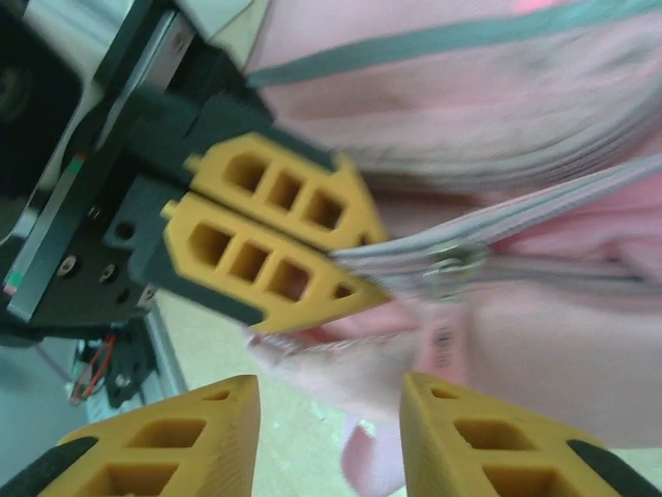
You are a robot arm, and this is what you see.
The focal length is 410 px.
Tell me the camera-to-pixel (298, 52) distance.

It's 0.231 m away.

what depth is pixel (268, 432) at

I'd say 0.272 m.

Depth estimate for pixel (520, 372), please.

It's about 0.098 m away.

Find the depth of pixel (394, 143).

It's 0.149 m away.

